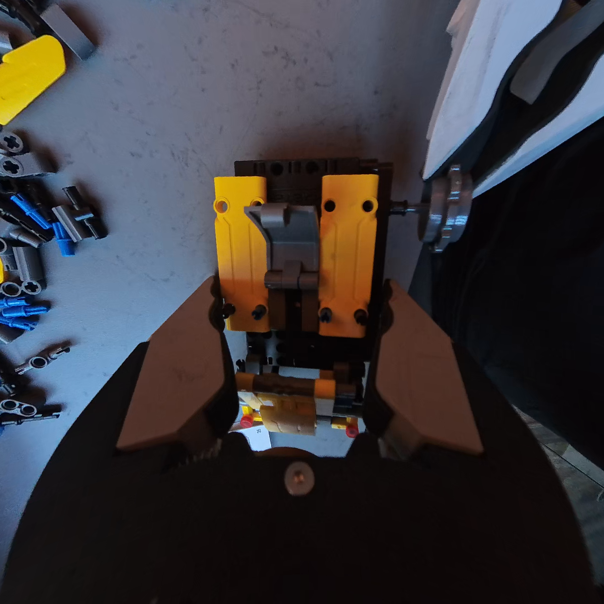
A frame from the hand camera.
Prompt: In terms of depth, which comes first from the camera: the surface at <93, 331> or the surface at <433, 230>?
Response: It looks like the surface at <433, 230> is nearer.

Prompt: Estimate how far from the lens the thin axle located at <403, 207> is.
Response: Looks like 0.119 m.

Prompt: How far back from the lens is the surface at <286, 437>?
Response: Somewhere near 0.201 m.

